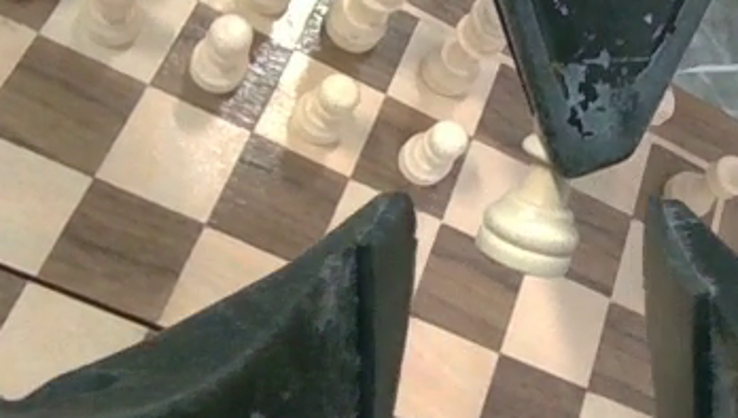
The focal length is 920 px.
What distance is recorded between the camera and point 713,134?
1.053 ft

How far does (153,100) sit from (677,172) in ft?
0.556

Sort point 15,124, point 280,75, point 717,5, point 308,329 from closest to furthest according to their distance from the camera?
point 308,329 < point 15,124 < point 280,75 < point 717,5

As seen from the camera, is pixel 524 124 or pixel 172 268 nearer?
pixel 172 268

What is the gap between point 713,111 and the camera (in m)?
0.323

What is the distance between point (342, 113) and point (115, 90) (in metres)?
0.061

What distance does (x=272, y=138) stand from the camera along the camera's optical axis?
0.276m

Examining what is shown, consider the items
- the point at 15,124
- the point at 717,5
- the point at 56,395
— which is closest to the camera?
the point at 56,395

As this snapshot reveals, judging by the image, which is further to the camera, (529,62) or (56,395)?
(529,62)

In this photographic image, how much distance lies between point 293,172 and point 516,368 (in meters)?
0.087

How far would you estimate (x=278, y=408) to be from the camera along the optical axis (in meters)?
0.105

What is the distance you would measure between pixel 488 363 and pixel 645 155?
0.305 ft

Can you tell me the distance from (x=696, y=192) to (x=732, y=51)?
98 mm

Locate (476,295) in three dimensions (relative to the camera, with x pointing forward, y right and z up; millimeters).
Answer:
(281, 33, -26)

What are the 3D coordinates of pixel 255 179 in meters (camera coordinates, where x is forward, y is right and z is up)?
(0.272, -0.031, 0.009)

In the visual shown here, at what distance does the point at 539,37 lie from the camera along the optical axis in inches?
4.91

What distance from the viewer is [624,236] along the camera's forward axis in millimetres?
300

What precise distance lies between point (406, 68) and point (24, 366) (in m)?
0.132

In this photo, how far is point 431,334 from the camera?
27.5 cm

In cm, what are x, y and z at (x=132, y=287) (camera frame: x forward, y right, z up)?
(25.7, -5.9, -1.9)

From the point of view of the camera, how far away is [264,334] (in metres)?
0.100

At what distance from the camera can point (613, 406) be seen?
284 millimetres

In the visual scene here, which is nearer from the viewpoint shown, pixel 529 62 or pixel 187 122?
pixel 529 62
